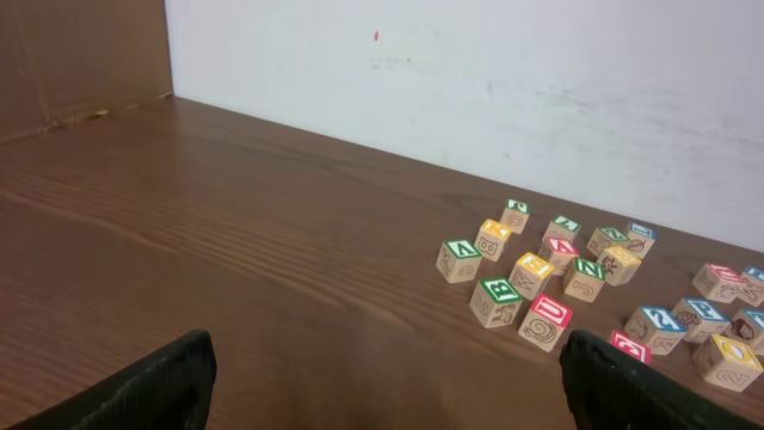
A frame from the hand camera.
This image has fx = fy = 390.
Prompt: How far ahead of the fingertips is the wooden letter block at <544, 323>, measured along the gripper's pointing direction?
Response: 176 mm.

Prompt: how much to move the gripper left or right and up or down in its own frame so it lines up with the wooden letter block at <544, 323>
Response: 132 mm right, then 147 mm down.

